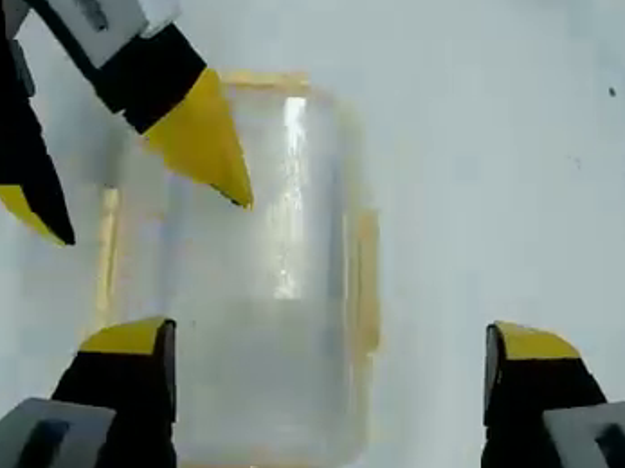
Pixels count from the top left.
55 cm: is pixel (x=301, y=310) farther than that from the camera? (yes/no)
Answer:
No
Does pixel (x=526, y=0) lie beyond 68 cm of the camera? (yes/no)
Answer:
No
Which lies at the greater depth: pixel (x=357, y=94) or pixel (x=458, y=423)?
Answer:
Pixel (x=357, y=94)
Say the depth of pixel (x=296, y=357). Measure in centimetres.
Answer:
21.4 cm
What's the distance between pixel (x=458, y=423) and pixel (x=526, y=0)? Measure in centimetres.
Answer:
38.9 cm
Report the depth value at pixel (x=40, y=368). Measure in centimetres.
Answer:
19.3 cm
Is the separation between pixel (x=440, y=71) and the camera under 62 cm? (yes/no)
Answer:
Yes
